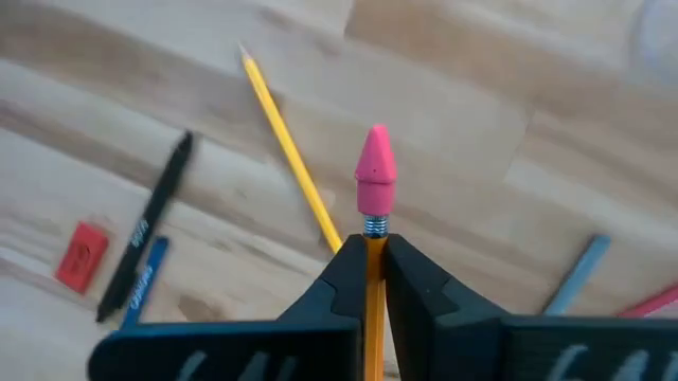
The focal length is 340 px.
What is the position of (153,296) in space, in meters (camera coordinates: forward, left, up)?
(0.234, 0.132, -0.072)

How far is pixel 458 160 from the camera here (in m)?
0.206

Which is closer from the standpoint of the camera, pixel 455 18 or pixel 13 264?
pixel 455 18

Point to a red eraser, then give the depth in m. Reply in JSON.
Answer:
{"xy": [82, 254], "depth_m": 0.234}

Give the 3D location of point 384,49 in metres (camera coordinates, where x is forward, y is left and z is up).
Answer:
(0.204, -0.023, 0.086)

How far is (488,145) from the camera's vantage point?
0.668ft

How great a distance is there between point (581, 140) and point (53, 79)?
0.336 metres

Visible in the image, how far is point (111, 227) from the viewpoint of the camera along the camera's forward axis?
0.232 meters

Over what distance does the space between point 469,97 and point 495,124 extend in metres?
0.022

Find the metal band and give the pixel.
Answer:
(373, 235)

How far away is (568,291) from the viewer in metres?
0.205

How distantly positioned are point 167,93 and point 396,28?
150 millimetres

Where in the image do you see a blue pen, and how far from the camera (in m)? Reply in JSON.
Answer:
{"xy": [143, 280], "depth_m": 0.229}

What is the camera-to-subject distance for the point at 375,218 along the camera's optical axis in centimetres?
9.9

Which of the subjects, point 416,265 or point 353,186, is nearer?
point 416,265

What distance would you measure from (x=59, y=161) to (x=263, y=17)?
17.0 cm

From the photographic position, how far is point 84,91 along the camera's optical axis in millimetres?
225

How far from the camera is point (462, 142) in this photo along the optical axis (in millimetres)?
205

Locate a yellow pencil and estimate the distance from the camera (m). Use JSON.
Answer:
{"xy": [286, 138], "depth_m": 0.209}

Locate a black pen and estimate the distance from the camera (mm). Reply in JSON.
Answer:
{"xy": [143, 238], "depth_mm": 225}

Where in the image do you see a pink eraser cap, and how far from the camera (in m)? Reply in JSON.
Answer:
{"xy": [377, 168], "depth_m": 0.095}

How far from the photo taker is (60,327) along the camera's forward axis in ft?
0.800

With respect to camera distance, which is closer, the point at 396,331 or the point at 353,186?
the point at 396,331
